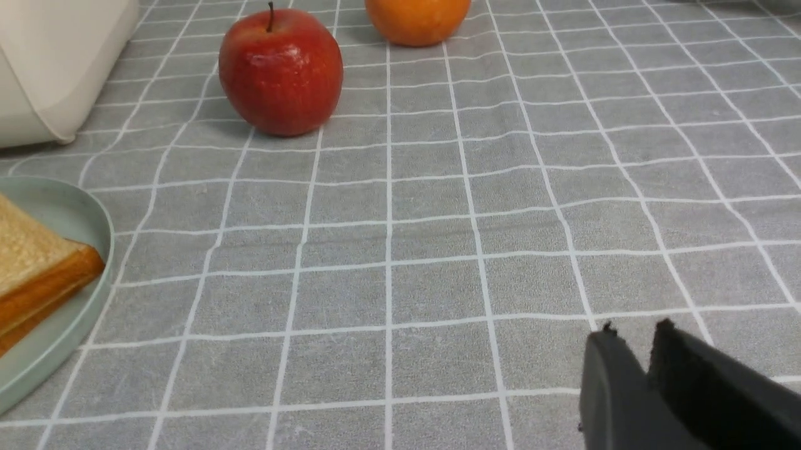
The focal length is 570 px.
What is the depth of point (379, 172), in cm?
35.7
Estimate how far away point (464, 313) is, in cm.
26.9
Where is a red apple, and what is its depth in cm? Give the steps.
Pixel: (282, 69)
Opposite edges: (230, 101), (335, 41)
Size in the image = √((335 − 230)² + (101 − 41)²) = 121 px
Actual size ≈ 7.9 cm
Depth = focal length × actual size / size in the image = 570 × 7.9 / 121 = 37.2 cm
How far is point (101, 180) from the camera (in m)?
0.357
